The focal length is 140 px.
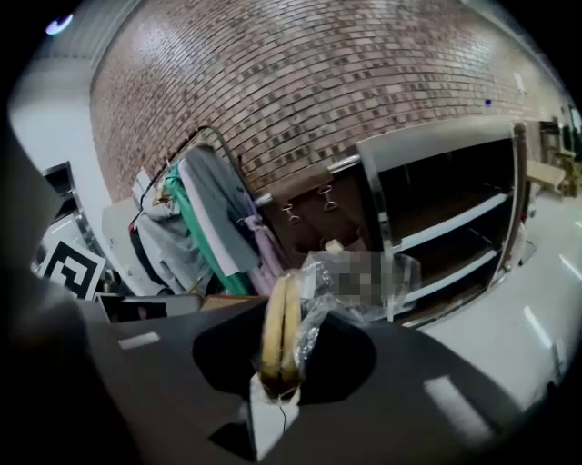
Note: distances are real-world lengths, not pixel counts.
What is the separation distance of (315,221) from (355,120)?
687 millimetres

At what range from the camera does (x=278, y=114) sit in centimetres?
64.0

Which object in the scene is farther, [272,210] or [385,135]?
[272,210]

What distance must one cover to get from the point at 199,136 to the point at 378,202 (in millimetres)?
1109

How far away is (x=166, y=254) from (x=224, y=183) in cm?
61.0

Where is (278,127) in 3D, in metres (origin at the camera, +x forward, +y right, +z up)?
(0.674, -0.070, 0.592)

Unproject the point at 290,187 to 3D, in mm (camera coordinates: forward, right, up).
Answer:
(320, -1, 105)

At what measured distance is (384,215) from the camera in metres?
0.304

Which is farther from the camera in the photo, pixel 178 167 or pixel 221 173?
pixel 221 173

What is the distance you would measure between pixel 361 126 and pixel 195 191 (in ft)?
2.897

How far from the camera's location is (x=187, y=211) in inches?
20.01

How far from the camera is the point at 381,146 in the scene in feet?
0.783

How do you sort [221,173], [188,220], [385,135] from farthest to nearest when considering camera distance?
1. [221,173]
2. [188,220]
3. [385,135]

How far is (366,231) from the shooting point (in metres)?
0.349

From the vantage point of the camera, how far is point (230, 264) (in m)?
0.545

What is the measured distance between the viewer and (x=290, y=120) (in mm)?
648

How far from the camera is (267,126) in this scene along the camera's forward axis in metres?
0.678

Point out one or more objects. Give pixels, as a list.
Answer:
- slipper (280, 326)
